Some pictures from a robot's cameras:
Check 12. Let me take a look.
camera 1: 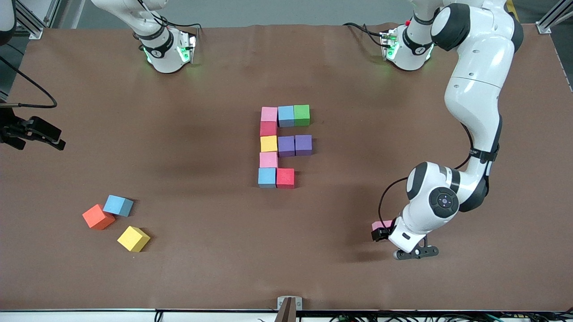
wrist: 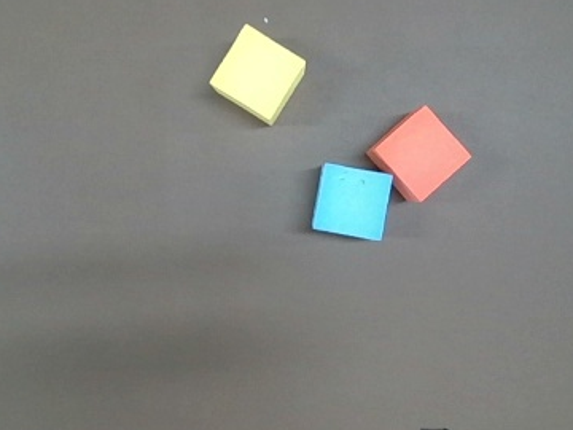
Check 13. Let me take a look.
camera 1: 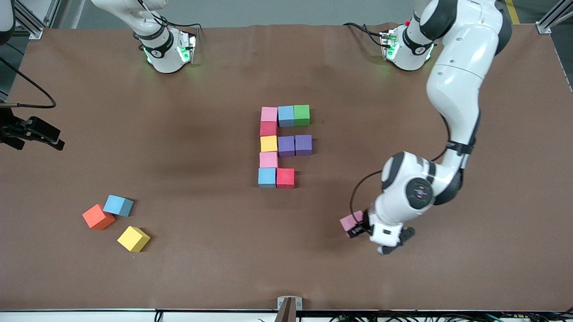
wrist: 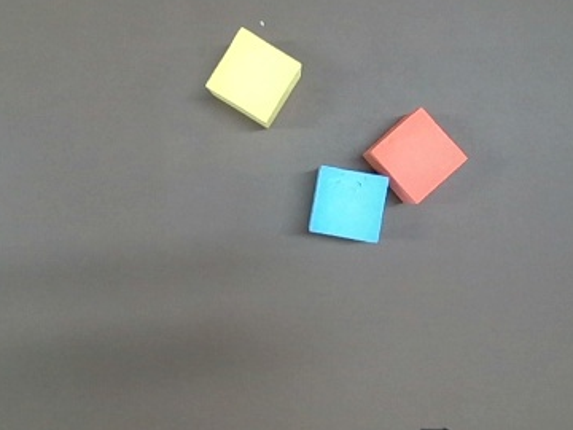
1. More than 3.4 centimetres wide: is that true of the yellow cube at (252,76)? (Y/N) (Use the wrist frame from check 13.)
Y
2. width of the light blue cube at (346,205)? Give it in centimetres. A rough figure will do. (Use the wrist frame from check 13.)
6
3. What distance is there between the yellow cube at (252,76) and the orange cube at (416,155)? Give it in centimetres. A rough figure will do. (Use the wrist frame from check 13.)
16
